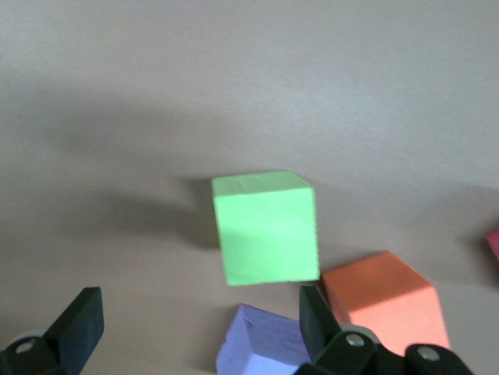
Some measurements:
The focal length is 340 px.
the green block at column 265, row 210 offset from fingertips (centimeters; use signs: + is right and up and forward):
(+3.6, +3.0, +4.0)
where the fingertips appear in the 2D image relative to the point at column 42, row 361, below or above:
above
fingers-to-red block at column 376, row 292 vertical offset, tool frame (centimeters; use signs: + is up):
-3.5
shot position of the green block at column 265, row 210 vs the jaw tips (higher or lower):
higher
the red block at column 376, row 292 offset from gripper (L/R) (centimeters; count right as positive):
+11.7
